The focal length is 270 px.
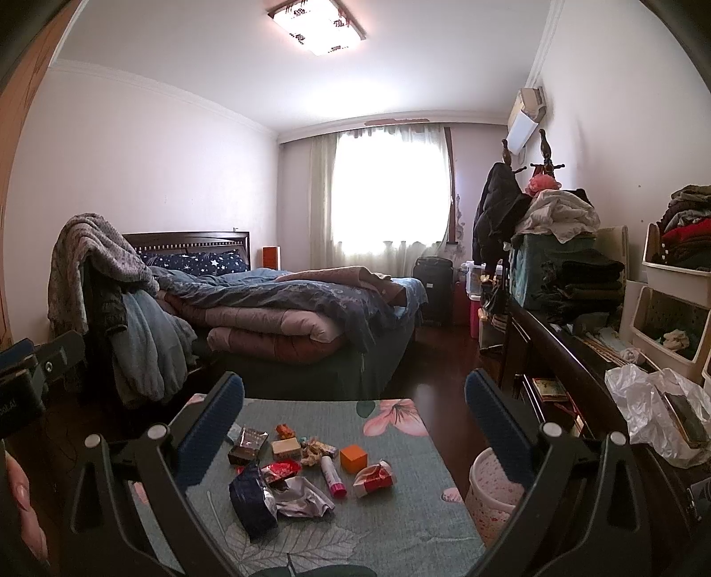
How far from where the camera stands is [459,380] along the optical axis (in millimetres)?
1771

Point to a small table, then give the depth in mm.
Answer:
(400,524), 286 mm

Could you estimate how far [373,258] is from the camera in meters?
3.440

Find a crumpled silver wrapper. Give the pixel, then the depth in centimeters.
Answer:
(302, 493), 32.7 centimeters

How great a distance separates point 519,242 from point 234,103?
127.28 inches

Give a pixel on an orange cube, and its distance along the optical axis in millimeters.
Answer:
(353,457), 403 millimeters

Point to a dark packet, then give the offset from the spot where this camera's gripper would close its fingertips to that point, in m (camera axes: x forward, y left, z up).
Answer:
(248,444), offset (0.299, 0.205, -0.246)

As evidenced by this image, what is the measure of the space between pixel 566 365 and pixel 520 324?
24.73 inches

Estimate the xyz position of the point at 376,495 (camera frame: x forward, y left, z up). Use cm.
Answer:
(34.8, -3.1, -32.1)

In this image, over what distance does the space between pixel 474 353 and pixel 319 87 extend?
3090mm

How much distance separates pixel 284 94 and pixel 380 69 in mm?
1130

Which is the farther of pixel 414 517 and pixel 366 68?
pixel 366 68

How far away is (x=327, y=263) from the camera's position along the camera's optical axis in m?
3.617

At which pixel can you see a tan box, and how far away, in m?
(285, 447), 0.439 m

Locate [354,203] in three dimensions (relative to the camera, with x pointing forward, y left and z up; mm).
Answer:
(3395, 24, 1172)

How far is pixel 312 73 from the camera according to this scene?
200.0 cm

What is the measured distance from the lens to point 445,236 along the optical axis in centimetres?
311.7

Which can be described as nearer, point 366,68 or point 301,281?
point 301,281

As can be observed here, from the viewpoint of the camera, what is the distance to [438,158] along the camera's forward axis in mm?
2978

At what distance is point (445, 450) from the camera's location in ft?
3.618

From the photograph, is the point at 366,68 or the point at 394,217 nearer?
the point at 366,68

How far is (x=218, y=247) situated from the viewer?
2730mm

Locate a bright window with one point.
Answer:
(387, 195)
